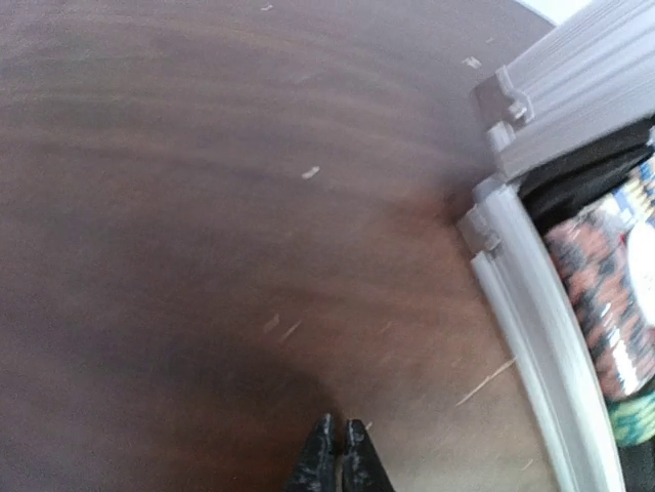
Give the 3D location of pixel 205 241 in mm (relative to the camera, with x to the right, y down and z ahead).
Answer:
(-42, -5, 105)

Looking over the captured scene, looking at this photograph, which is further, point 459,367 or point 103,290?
point 459,367

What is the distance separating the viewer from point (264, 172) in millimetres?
118

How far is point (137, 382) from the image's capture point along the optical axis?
86mm

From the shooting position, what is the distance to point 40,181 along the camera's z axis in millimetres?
93

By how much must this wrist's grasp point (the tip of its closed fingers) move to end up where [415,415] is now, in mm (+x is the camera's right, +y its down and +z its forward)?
(25, 0, 12)

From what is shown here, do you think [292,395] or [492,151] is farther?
[492,151]

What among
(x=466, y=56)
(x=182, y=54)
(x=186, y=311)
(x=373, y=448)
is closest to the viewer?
(x=373, y=448)

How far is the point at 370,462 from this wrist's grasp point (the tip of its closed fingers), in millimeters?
27

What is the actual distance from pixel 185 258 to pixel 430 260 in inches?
3.37

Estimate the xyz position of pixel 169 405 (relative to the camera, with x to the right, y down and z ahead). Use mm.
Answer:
(-49, 44, 87)

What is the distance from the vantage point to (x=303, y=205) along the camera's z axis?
11.8cm

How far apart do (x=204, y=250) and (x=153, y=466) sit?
0.070 m

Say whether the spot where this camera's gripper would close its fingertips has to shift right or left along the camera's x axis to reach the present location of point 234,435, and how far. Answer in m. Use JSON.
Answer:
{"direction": "left", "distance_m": 0.031}

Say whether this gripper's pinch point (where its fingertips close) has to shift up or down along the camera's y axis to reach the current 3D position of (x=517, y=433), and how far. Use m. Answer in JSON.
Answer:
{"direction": "down", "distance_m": 0.018}

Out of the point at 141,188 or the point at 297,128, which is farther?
the point at 297,128

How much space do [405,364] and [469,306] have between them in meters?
0.035

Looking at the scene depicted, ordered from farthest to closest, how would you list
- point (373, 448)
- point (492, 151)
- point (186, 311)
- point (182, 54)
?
point (492, 151) → point (182, 54) → point (186, 311) → point (373, 448)

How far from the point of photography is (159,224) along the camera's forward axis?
0.102m

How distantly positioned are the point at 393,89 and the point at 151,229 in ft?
0.401

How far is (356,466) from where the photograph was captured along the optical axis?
0.067 meters

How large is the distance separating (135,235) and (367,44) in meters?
0.144

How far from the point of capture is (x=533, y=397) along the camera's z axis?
0.116m

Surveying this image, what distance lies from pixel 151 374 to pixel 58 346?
1.32 inches

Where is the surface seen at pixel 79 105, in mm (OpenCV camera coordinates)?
(-106, -62, 105)

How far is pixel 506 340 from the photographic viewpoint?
124 millimetres

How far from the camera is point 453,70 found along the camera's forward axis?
0.170 metres
